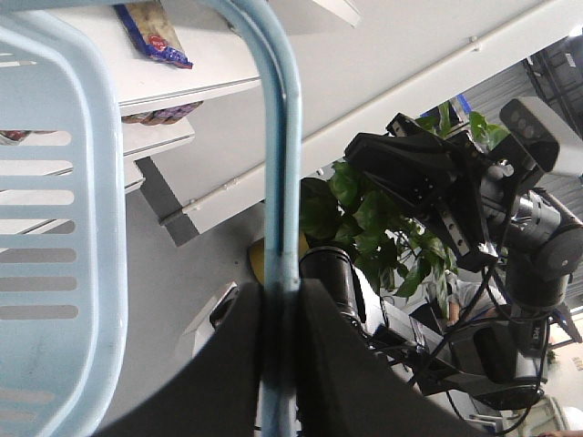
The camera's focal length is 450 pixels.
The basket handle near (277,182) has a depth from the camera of 11.3 cm.
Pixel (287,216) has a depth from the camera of 11.4 cm.
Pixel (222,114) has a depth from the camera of 140.8 cm.
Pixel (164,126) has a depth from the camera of 120.4 cm.
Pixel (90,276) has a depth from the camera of 25.3 cm.
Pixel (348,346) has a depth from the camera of 8.3 cm.
